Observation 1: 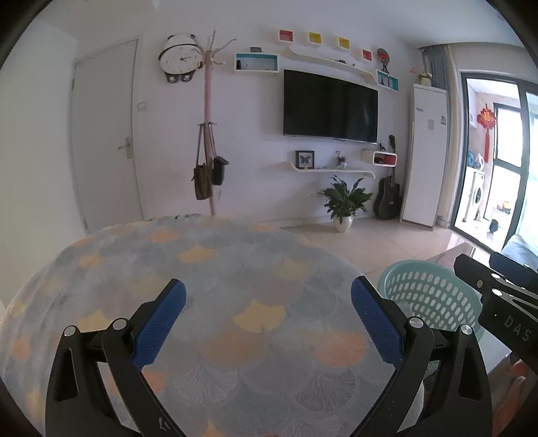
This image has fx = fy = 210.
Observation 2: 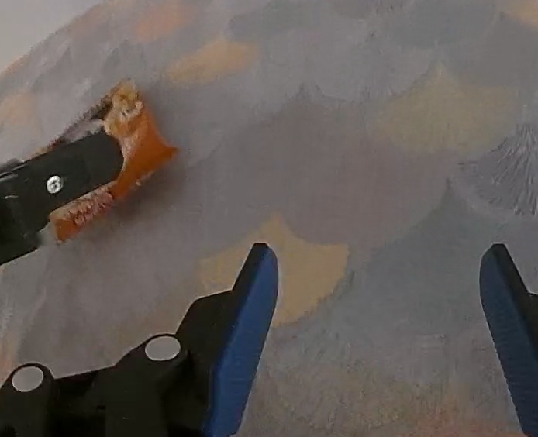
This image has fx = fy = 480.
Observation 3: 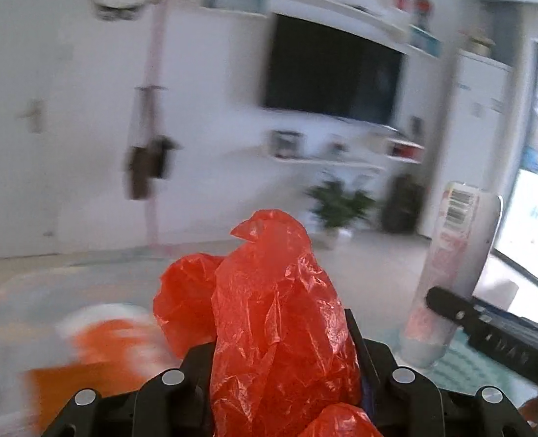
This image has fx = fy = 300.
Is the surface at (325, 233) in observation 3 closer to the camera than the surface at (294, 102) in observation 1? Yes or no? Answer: no
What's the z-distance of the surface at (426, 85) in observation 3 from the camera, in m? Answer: 2.11
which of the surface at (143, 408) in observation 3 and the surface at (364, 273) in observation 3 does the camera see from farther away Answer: surface at (364, 273) in observation 3
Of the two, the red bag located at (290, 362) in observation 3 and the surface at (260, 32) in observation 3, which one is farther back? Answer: surface at (260, 32) in observation 3
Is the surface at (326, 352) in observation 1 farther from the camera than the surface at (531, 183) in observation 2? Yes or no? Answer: yes
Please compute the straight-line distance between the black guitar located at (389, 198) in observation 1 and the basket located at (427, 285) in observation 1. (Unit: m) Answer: 2.13
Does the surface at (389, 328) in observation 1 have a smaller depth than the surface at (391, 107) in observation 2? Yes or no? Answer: yes
